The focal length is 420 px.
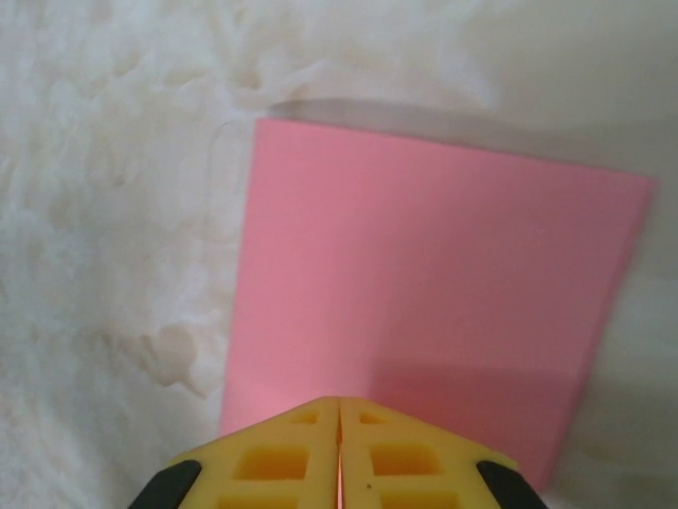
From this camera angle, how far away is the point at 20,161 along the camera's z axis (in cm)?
23.4

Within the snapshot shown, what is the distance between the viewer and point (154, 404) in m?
0.174

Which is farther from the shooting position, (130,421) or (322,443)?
(130,421)

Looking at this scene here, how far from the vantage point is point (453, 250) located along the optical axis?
9.2 centimetres

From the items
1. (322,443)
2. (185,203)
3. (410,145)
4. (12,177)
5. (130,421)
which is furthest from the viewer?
(12,177)

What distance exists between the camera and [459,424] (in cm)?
9.5

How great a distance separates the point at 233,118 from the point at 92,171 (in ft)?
0.316

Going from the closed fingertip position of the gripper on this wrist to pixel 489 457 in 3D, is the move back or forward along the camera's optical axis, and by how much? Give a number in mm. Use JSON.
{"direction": "back", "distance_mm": 29}

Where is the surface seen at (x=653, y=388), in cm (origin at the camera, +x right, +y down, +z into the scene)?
(5.7, 2.3, 7.4)

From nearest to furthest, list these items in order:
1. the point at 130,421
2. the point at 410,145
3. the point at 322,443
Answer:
the point at 322,443
the point at 410,145
the point at 130,421

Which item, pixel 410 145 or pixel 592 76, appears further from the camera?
pixel 410 145

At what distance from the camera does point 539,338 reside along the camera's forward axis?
0.276 ft

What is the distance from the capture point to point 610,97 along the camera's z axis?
7.4 centimetres

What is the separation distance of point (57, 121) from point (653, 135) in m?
0.236

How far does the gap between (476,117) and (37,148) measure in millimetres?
232

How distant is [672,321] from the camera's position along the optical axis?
0.072 metres

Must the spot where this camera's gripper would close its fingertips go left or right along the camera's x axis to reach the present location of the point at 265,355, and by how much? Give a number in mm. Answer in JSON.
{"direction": "left", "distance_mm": 24}

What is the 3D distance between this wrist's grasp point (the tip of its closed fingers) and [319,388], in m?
0.026

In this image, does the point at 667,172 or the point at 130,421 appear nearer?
the point at 667,172

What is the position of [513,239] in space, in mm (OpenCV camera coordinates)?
(36, -4, 85)

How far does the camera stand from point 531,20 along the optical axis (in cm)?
8.0

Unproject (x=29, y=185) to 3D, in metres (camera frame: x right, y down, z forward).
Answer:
(-0.173, -0.041, 0.230)

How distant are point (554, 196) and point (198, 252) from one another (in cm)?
11.3

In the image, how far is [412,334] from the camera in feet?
0.326

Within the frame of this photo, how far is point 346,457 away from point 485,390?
4.0cm

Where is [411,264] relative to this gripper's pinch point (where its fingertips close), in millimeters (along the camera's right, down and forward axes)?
(16, -34, 5)
